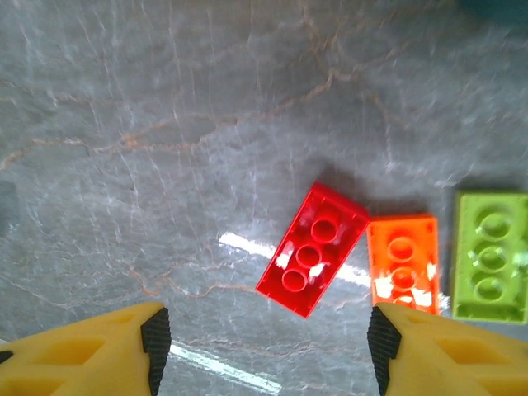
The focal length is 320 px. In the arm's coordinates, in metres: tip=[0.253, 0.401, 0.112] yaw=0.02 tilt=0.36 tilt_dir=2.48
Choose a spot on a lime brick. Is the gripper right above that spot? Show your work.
Lime brick: at (492, 256)
Where the gripper would land: (308, 235)
Offset right in the picture ≈ 0.086 m
Offset up in the picture ≈ -0.008 m
Picture right, in the arm's axes = (cos(yaw), sin(yaw)) = (cos(0.02), sin(0.02)) = (1.000, 0.020)
Picture up, in the arm's axes = (-sin(yaw), cos(yaw)) = (-0.020, 1.000)
Move = offset right * picture right + offset up * picture up = 0.086 * (1.000, 0.020) + (-0.008) * (-0.020, 1.000) = (0.086, -0.006) m
Target = tip + move = (0.253, 0.401) + (0.086, -0.006) = (0.339, 0.395) m
Distance to move = sqrt(0.086^2 + (-0.006)^2) = 0.086 m
Lined up (within 0.02 m)? 0.086 >= 0.02, so no
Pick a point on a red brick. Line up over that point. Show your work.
Red brick: at (313, 250)
Where the gripper would land: (308, 235)
Offset right in the picture ≈ 0.003 m
Offset up in the picture ≈ -0.009 m
Picture right, in the arm's axes = (cos(yaw), sin(yaw)) = (cos(0.02), sin(0.02)) = (1.000, 0.020)
Picture up, in the arm's axes = (-sin(yaw), cos(yaw)) = (-0.020, 1.000)
Move = offset right * picture right + offset up * picture up = 0.003 * (1.000, 0.020) + (-0.009) * (-0.020, 1.000) = (0.003, -0.009) m
Target = tip + move = (0.253, 0.401) + (0.003, -0.009) = (0.256, 0.392) m
Distance to move = sqrt(0.003^2 + (-0.009)^2) = 0.009 m
Already lined up (within 0.02 m)? 0.009 < 0.02, so yes
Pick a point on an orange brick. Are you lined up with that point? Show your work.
Orange brick: at (403, 262)
Where the gripper would land: (308, 235)
Offset right in the picture ≈ 0.047 m
Offset up in the picture ≈ -0.014 m
Picture right, in the arm's axes = (cos(yaw), sin(yaw)) = (cos(0.02), sin(0.02)) = (1.000, 0.020)
Picture up, in the arm's axes = (-sin(yaw), cos(yaw)) = (-0.020, 1.000)
Move = offset right * picture right + offset up * picture up = 0.047 * (1.000, 0.020) + (-0.014) * (-0.020, 1.000) = (0.047, -0.013) m
Target = tip + move = (0.253, 0.401) + (0.047, -0.013) = (0.300, 0.388) m
Distance to move = sqrt(0.047^2 + (-0.013)^2) = 0.049 m
Lined up (within 0.02 m)? 0.049 >= 0.02, so no
